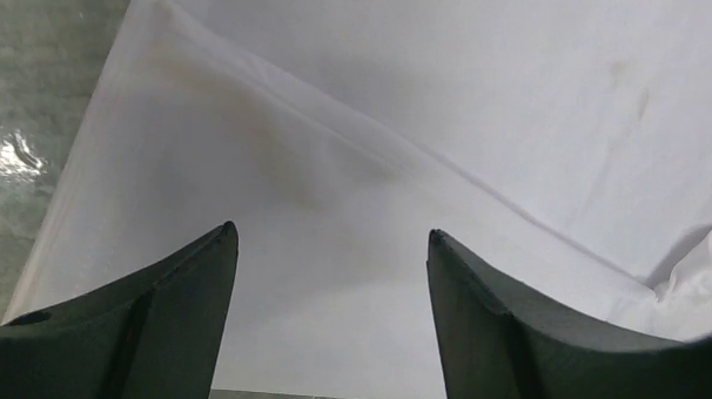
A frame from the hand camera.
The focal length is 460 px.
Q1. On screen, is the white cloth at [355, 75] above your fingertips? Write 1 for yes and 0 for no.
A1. 1

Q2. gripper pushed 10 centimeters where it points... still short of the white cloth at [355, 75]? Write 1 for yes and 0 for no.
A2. 0

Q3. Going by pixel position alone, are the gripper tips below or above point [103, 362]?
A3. above

